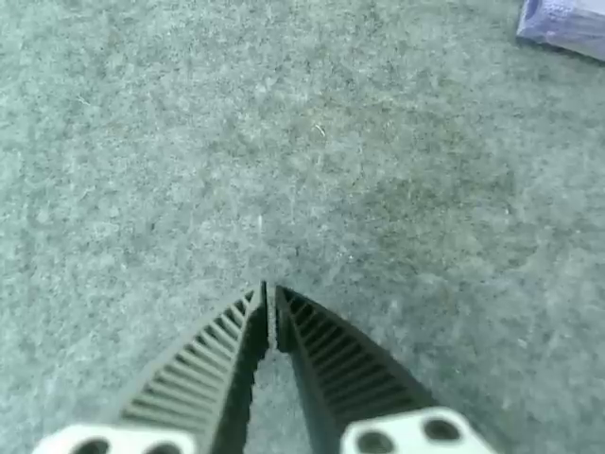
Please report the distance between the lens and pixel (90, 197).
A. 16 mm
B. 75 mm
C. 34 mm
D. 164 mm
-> D
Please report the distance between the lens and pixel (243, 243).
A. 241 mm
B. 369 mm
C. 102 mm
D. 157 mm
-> D
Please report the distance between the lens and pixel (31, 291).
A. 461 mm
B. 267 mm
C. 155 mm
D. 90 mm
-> C
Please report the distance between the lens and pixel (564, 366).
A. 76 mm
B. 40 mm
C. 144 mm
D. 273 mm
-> C
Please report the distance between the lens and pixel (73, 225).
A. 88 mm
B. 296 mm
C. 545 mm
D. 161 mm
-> D
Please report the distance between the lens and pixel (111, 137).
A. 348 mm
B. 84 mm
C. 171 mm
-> C
